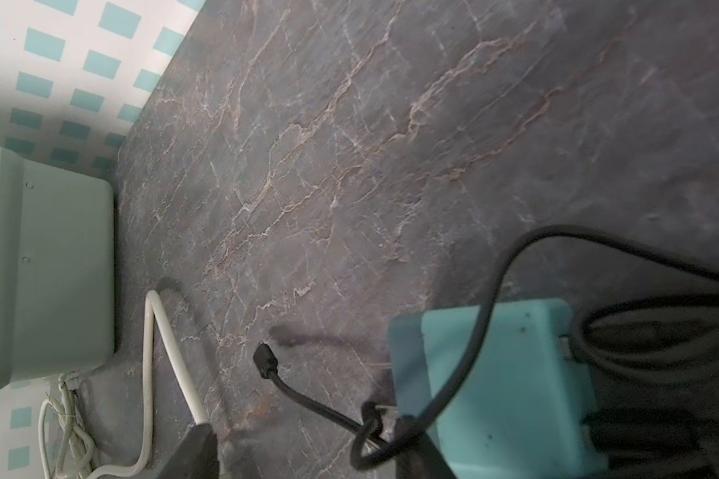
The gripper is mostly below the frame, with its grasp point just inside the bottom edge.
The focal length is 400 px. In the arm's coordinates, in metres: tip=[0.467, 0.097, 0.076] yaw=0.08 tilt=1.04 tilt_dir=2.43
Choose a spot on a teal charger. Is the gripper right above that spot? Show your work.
Teal charger: pixel (510, 438)
Where the gripper would land: (449, 416)
Offset right in the picture ≈ 0.032 m
Offset up in the picture ≈ 0.004 m
Picture right, in the arm's axes = (cos(yaw), sin(yaw)) = (cos(0.08), sin(0.08)) = (0.997, 0.080)
Picture up, in the arm's axes = (-sin(yaw), cos(yaw)) = (-0.080, 0.997)
Move = offset right × picture right + offset up × picture up = 0.032 × (0.997, 0.080) + 0.004 × (-0.080, 0.997) = (0.032, 0.007) m
New position = tip + move = (0.467, 0.097) + (0.032, 0.007) = (0.499, 0.104) m
Length of the move = √(0.032² + 0.007²) = 0.033 m
Lined up (within 0.02 m)? 0.033 ≥ 0.02, so no
